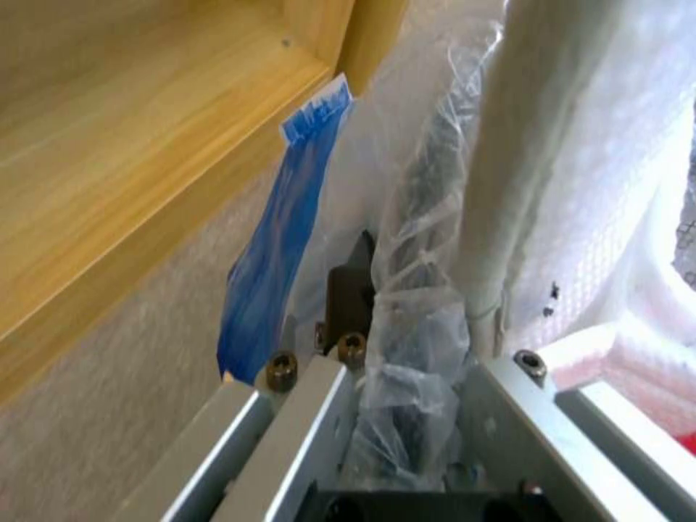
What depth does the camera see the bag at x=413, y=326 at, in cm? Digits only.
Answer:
10.1
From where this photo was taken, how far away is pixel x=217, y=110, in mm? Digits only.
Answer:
455
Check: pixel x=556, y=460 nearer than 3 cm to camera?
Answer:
no
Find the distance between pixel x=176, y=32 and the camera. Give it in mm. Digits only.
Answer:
485
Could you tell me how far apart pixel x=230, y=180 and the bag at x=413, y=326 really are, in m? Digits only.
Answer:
0.433
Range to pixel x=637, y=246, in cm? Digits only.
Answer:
12.3
